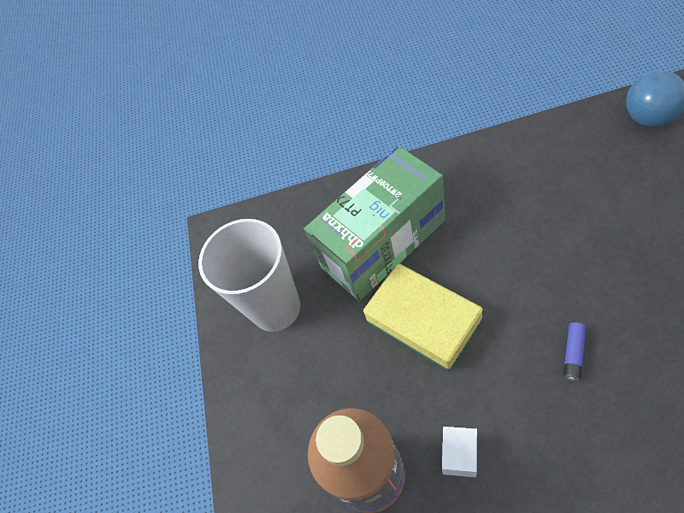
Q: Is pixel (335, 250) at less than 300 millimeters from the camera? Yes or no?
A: No
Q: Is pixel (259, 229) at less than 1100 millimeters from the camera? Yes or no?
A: Yes
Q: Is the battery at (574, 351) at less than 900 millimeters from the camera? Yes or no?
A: Yes
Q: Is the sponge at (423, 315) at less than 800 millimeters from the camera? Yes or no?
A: Yes
